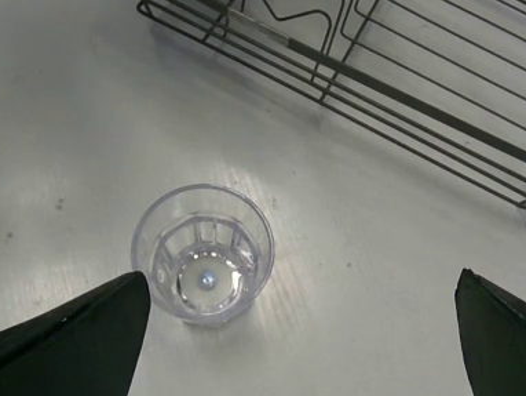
required lateral move for the dish rack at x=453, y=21	right
forward reach from the jaw tips to the dish rack	399 mm
